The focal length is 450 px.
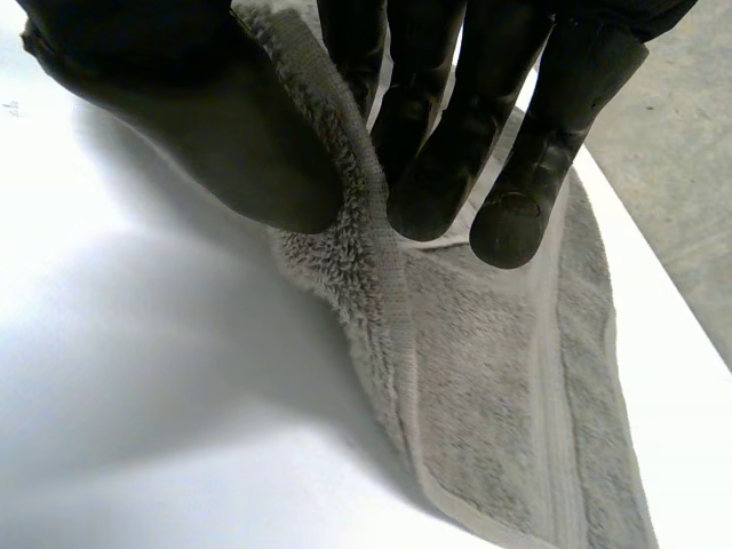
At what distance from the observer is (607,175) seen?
70.3 cm

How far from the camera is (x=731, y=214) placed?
1.913 ft

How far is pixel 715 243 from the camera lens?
0.593 metres

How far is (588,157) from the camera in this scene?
0.699m

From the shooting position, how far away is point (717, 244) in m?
0.591

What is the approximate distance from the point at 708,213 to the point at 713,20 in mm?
268

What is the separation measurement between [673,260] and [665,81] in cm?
26.4

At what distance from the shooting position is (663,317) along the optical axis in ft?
1.718

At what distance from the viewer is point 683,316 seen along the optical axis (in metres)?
0.569

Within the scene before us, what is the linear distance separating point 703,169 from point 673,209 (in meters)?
0.062

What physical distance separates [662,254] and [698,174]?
4.60 inches

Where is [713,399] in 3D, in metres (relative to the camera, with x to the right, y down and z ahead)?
(0.387, 0.142, 0.492)

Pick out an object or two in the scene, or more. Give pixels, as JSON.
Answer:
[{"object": "towel", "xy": [503, 379]}]

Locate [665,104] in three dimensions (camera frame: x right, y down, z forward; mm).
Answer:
(442, -243, 651)

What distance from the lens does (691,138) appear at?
62.3cm
